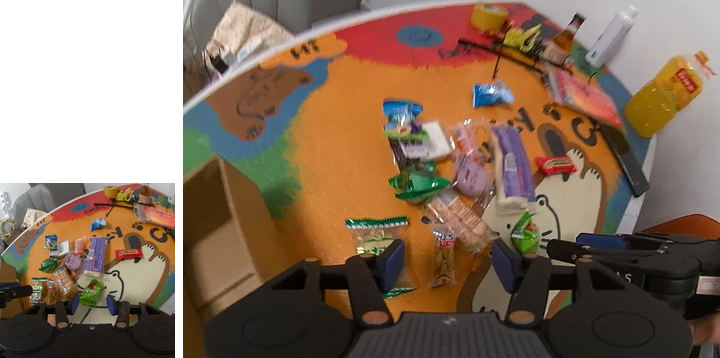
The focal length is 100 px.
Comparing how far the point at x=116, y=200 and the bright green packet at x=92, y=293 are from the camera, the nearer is the bright green packet at x=92, y=293.
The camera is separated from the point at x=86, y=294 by 210 millimetres.
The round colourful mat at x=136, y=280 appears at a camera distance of 221 millimetres.
